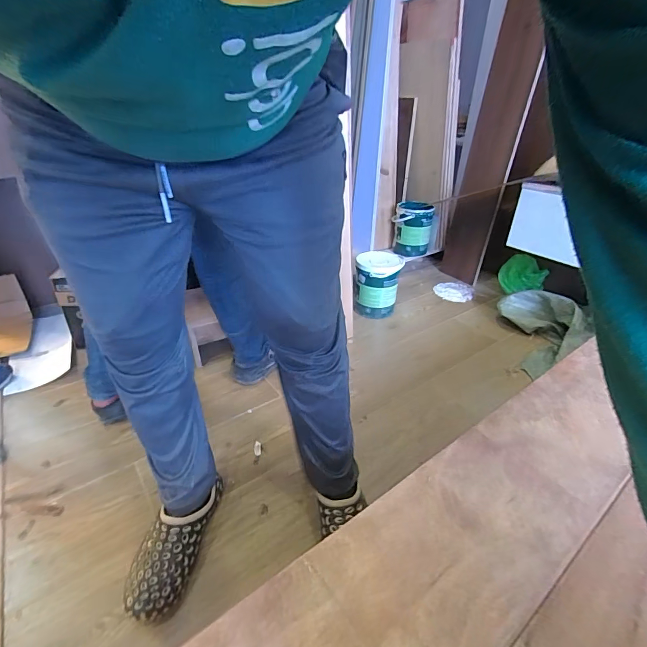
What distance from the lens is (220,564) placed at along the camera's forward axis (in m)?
0.696

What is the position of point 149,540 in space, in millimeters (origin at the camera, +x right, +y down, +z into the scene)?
(-318, 397, 681)

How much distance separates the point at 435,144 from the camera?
1.709 meters

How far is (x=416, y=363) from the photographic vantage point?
1293mm

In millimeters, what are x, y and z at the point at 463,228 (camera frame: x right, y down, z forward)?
(674, -455, 1789)

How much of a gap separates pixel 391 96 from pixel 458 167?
48.2 cm

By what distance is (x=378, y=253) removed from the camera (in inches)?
57.93

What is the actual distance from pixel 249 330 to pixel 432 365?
654 millimetres

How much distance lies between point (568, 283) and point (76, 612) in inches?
69.89

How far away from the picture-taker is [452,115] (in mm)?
1615

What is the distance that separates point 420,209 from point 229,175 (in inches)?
59.15

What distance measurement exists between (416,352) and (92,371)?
3.321ft

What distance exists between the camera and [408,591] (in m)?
0.442

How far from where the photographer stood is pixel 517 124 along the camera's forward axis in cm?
152.8

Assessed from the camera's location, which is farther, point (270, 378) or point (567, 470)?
point (270, 378)

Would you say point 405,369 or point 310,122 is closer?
point 310,122

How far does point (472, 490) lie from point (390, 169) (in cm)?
156.0

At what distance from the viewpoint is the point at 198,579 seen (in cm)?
67.6

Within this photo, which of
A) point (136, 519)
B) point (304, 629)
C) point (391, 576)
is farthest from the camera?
point (136, 519)

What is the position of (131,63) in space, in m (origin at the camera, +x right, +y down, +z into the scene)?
(-0.108, -0.147, 0.211)

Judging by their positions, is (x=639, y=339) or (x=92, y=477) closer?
(x=639, y=339)

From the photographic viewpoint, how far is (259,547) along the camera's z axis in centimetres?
71.7

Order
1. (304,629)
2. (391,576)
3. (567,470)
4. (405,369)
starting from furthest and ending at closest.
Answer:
(405,369), (567,470), (391,576), (304,629)
